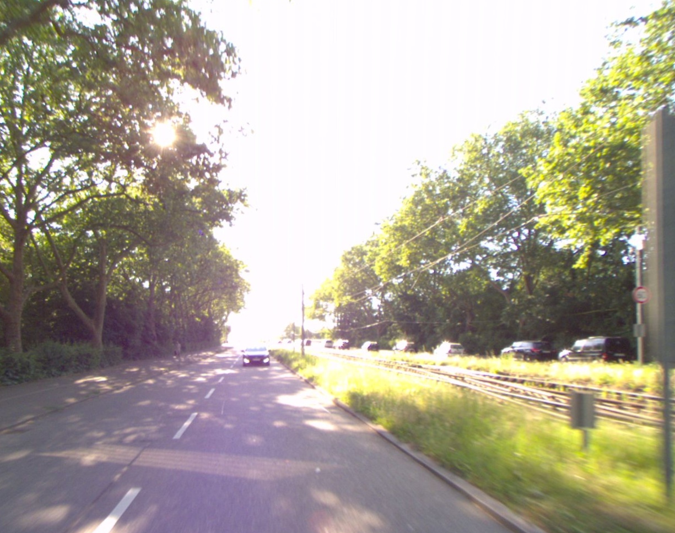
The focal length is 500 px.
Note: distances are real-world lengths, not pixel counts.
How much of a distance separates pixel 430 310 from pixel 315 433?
5825 centimetres

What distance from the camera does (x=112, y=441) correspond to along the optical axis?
8100 mm

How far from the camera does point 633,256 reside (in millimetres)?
39881

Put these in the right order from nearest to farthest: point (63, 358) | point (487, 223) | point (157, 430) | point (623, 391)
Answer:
1. point (157, 430)
2. point (623, 391)
3. point (63, 358)
4. point (487, 223)

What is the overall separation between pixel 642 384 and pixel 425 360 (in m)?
17.0

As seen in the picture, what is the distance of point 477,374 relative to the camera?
2353cm

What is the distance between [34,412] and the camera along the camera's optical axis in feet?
36.7

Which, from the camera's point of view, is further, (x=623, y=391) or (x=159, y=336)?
(x=159, y=336)

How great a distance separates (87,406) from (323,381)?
7.91m

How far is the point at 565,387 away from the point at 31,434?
51.8 ft

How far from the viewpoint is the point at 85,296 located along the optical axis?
34074mm

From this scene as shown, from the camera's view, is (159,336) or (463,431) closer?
(463,431)

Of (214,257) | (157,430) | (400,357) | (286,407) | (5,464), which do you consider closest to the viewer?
(5,464)

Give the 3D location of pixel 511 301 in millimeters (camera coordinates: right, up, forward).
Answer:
(15192, -3578, 49480)

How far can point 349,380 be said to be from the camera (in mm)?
15240

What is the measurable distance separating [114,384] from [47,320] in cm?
1421

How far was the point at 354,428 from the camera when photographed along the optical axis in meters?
9.35

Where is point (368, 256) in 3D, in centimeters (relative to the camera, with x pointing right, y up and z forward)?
(334, 102, 6963)

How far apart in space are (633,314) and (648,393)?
2114cm

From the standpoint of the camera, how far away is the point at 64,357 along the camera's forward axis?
857 inches

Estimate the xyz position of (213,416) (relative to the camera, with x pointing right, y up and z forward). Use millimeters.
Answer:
(-2848, -3400, 10748)

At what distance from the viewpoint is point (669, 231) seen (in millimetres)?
4266

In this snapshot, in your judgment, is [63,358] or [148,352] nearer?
[63,358]
